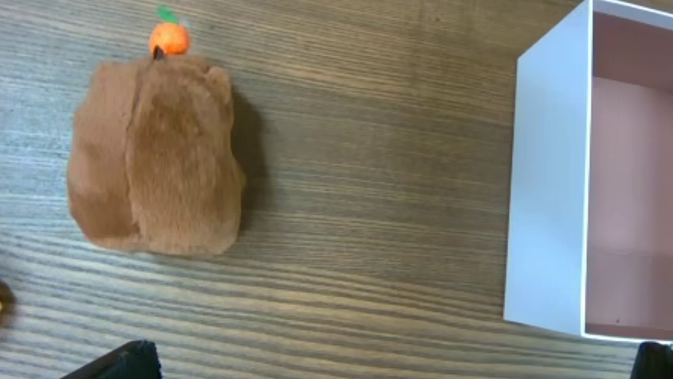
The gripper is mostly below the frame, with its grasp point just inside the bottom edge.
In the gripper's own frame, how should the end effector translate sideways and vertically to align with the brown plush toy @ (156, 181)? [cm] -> left by 10.8 centimeters and down by 2.0 centimeters
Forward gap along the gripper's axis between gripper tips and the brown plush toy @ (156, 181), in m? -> ~0.128 meters
